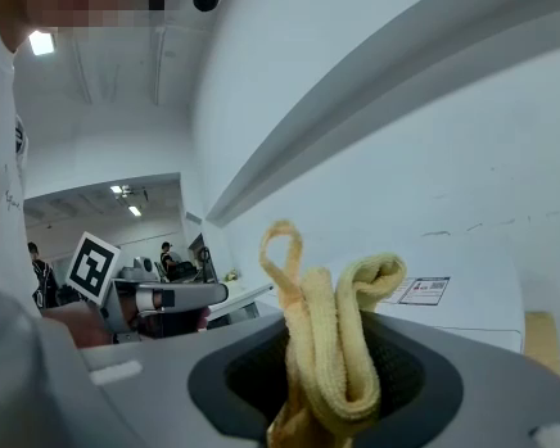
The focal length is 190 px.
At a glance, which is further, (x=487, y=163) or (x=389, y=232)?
(x=389, y=232)

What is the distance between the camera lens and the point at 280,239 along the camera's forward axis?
119.1cm

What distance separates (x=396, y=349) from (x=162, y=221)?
21.746ft

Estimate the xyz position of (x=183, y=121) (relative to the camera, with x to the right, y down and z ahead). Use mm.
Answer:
(-1381, -1369, 2468)

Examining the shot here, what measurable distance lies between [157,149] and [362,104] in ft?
8.495

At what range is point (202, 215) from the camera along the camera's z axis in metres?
2.377

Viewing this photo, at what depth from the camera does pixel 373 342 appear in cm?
7.7

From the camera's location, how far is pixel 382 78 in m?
0.456

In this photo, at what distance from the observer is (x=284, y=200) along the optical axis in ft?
3.500

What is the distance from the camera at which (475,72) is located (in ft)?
0.765

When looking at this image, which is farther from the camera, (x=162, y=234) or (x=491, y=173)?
(x=162, y=234)

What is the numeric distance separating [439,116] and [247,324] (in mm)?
586

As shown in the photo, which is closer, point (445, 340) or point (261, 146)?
point (445, 340)

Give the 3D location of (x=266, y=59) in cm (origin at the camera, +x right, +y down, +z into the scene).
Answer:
(-9.4, -68.9, 69.1)

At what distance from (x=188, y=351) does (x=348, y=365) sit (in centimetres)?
6.9

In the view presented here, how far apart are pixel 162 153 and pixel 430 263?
9.422ft

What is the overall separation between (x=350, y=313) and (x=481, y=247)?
0.500m

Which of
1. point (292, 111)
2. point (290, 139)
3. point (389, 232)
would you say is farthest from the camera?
point (290, 139)

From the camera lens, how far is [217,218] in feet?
7.993

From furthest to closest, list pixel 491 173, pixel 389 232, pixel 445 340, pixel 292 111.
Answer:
1. pixel 292 111
2. pixel 389 232
3. pixel 491 173
4. pixel 445 340

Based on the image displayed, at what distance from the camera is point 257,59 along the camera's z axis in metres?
0.755

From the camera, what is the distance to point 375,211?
58.0 cm

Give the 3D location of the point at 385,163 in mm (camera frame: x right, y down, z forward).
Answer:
(317, -189, 516)
